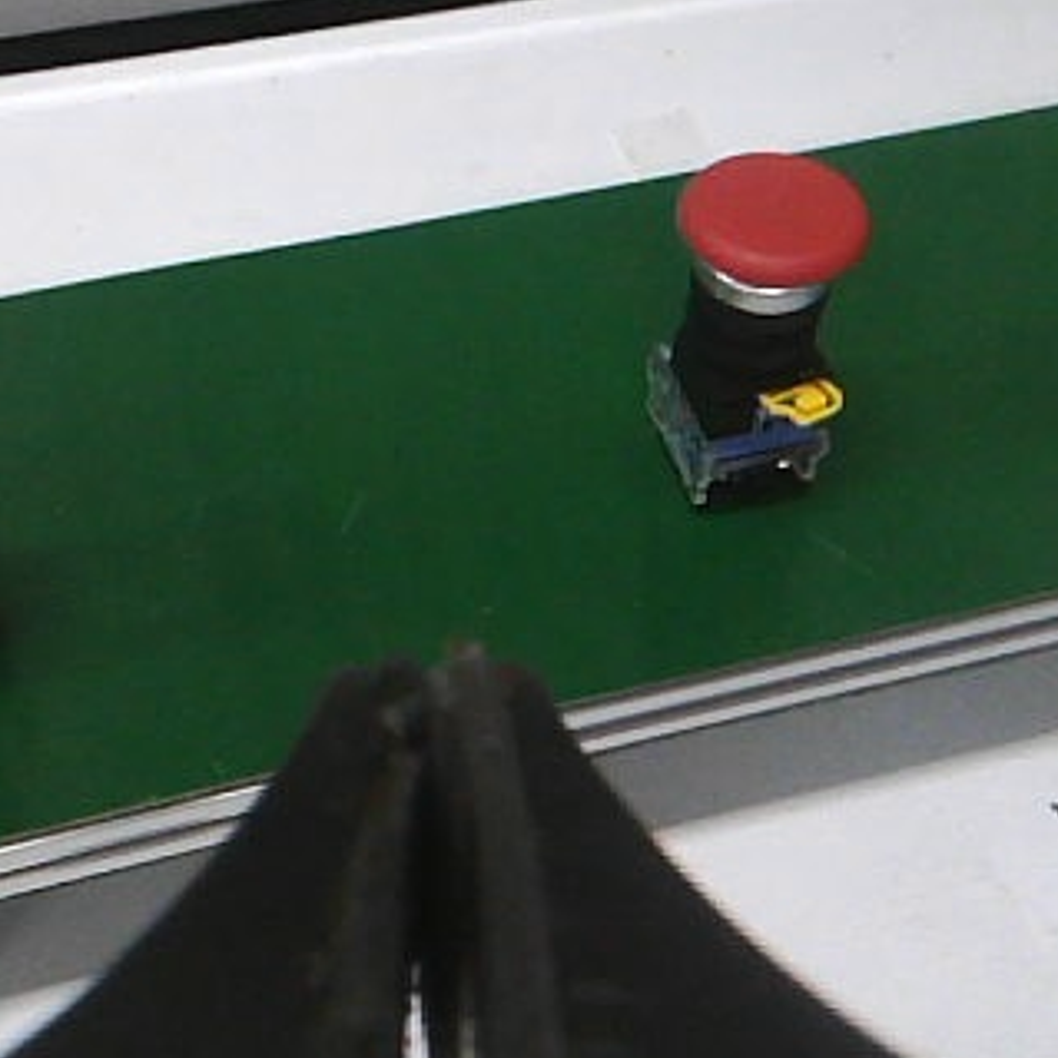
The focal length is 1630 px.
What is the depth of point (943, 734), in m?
0.418
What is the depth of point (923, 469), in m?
0.381
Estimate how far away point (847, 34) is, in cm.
59.5
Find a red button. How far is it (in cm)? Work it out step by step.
Location: (764, 217)
Endpoints: (681, 220), (867, 220)
Size in the image = 867 − 681 = 186 px
Real size ≈ 3.8 cm
Distance from the camera = focal length × real size / size in the image = 1630 × 3.8 / 186 = 33.3 cm
